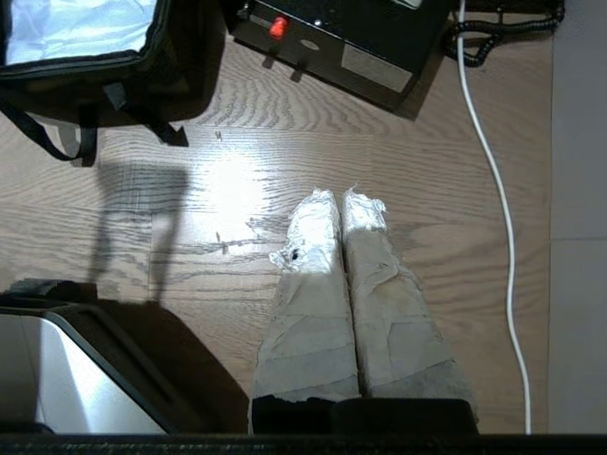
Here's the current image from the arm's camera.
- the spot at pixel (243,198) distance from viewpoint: 61.4 cm.
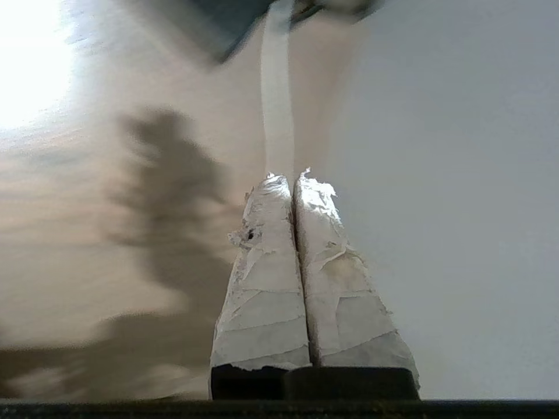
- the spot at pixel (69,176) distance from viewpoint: 48.0 cm.
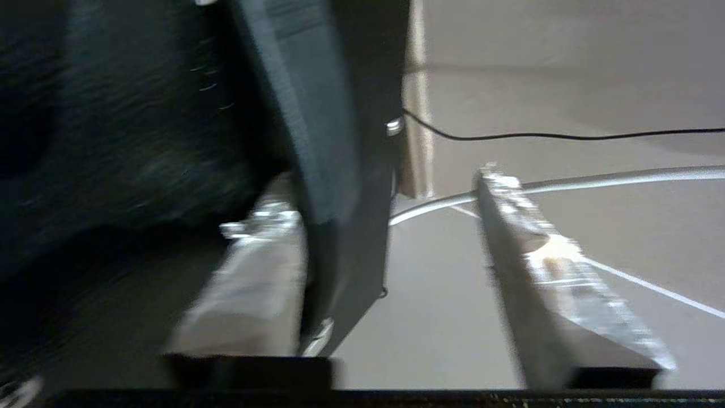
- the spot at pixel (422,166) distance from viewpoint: 45.7 cm.
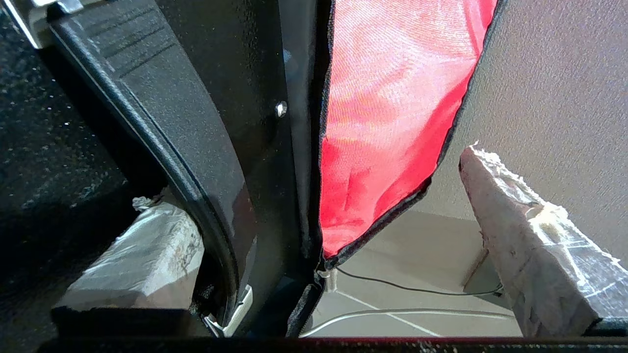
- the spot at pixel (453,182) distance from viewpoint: 39.0 cm.
